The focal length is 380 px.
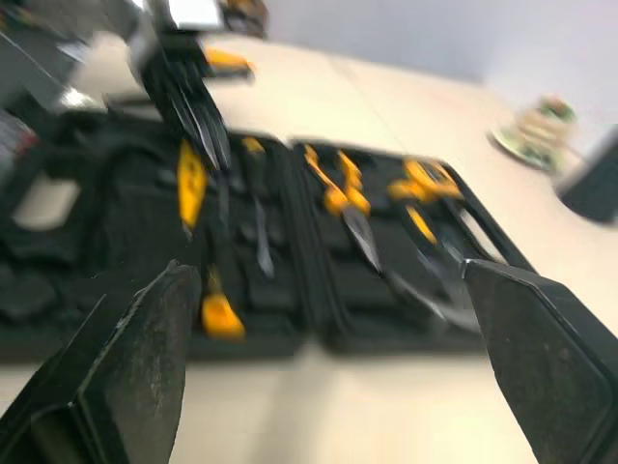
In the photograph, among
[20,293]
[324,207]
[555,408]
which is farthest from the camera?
[324,207]

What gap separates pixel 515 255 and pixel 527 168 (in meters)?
0.31

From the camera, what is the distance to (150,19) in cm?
28.0

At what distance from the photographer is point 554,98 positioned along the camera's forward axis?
567 millimetres

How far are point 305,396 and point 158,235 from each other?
5.32 inches

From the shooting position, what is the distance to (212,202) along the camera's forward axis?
0.28 meters

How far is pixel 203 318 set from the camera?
0.664 feet

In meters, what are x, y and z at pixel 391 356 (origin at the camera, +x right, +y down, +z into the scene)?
(0.050, 0.075, 0.234)

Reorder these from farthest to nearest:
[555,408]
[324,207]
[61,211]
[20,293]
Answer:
[324,207] > [61,211] > [20,293] > [555,408]

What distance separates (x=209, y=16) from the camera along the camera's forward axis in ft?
0.89

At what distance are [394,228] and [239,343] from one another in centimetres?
16.3

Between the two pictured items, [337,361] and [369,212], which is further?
[369,212]

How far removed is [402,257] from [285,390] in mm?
129

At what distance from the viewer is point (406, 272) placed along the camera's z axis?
0.27 m

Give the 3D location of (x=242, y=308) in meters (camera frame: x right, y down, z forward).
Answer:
(-0.039, 0.043, 0.219)

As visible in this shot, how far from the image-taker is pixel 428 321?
0.796ft

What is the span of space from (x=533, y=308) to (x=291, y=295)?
0.564 feet

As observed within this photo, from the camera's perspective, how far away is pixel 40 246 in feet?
0.68

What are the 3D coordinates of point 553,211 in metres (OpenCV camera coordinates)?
(0.303, -0.029, 0.472)

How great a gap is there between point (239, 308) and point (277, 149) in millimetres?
179

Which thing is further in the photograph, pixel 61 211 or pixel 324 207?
pixel 324 207

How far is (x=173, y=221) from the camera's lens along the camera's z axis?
0.26m

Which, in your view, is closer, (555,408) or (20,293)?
(555,408)
